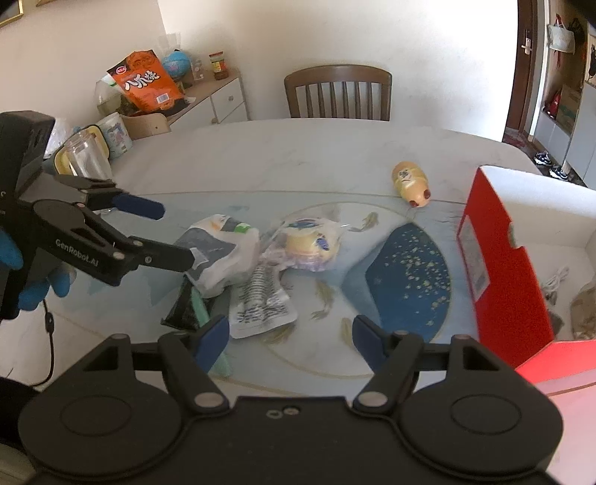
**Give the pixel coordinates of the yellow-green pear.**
Yellow-green pear not visible

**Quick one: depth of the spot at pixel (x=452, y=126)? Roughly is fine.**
1053 mm

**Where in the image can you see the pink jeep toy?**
No pink jeep toy in this image

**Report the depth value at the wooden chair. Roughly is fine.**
962 mm

